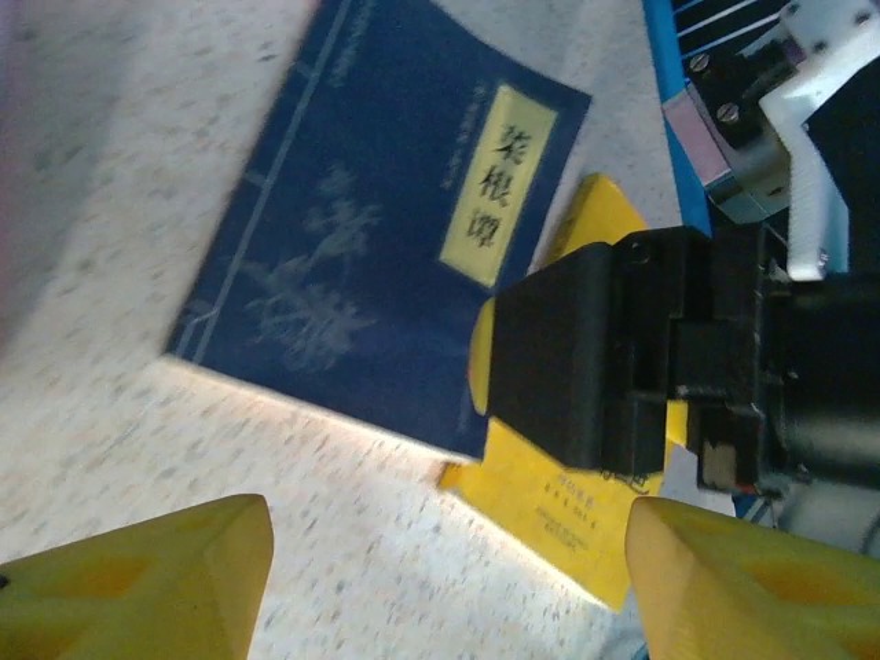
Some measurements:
The navy blue book at (371, 234) is not as close as the yellow book at (552, 516) to which side edge of the photo, right or left?
Answer:
Right
If this photo were turned upside down, which would then appear lower in it: the yellow book at (552, 516) or the navy blue book at (371, 234)?
Answer:
The navy blue book
A person faces the camera. To push the yellow book at (552, 516) toward the navy blue book at (371, 234), which way should they slide it, their left or right?
Answer:
Right
